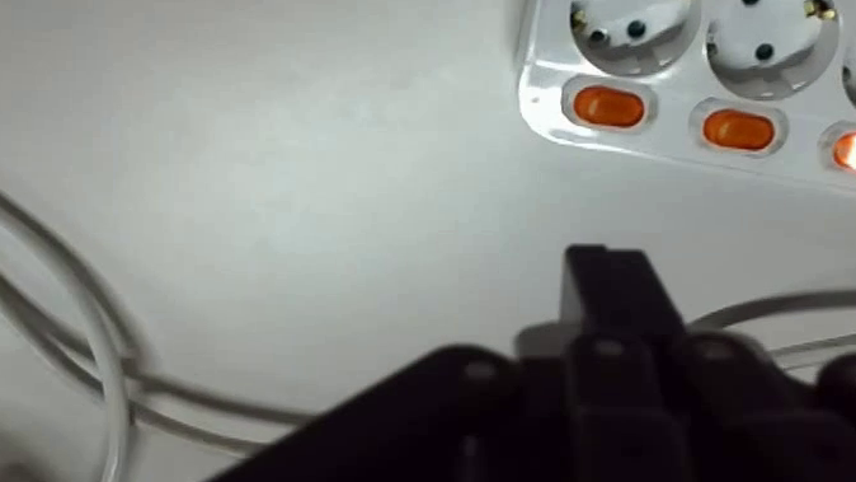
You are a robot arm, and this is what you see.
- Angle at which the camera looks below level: 63°
